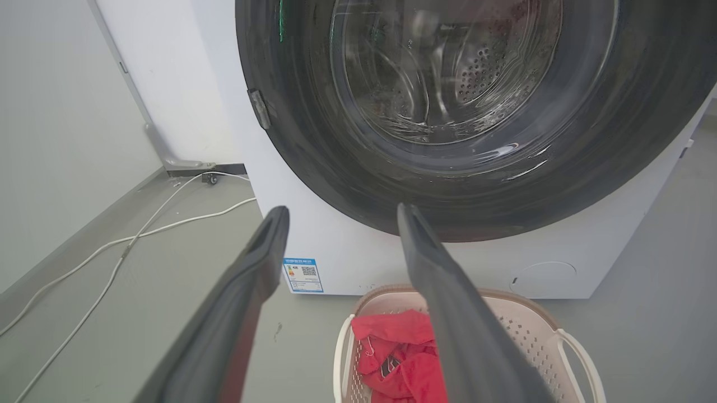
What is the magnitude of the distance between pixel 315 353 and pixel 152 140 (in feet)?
3.334

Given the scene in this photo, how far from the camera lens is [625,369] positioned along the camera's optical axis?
436mm

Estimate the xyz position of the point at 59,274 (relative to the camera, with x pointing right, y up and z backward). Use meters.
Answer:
(-0.859, -0.232, -0.750)

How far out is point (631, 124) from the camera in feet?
0.943

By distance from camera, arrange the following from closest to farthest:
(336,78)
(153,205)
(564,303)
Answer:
(336,78)
(564,303)
(153,205)

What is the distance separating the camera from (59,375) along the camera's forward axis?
0.522m

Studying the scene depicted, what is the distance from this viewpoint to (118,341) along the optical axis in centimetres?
57.9

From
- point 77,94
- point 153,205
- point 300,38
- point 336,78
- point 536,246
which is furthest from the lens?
point 153,205

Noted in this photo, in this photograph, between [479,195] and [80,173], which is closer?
[479,195]

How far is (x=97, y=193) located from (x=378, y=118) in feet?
3.202

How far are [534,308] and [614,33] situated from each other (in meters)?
0.360

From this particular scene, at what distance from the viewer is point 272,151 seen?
391 millimetres

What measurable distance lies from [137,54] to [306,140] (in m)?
0.952

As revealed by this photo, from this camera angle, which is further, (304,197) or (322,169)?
(304,197)

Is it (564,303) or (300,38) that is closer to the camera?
(300,38)

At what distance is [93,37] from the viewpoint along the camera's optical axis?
31.89 inches

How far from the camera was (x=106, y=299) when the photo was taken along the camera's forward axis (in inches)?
26.65

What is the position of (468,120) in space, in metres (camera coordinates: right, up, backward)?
(0.161, 0.107, -0.389)

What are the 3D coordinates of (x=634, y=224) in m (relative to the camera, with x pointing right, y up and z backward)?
(0.434, -0.046, -0.404)

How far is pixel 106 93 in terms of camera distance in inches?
33.95

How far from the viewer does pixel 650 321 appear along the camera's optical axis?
0.494 metres

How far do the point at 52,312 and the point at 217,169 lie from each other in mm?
657

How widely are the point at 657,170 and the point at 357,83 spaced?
0.424 meters
